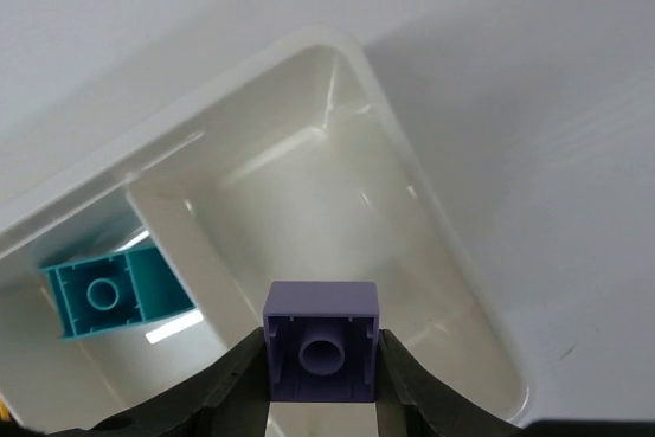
**Would a robot that believes the teal plastic brick located at <107, 300> is further left than the square purple brick located at <321, 338> in this view be mistaken?
A: yes
B: no**
B

**As seen from the camera, a string stretched from the gripper to the teal plastic brick located at <107, 300> would run in which direction, left or right?
A: right
B: left**
B

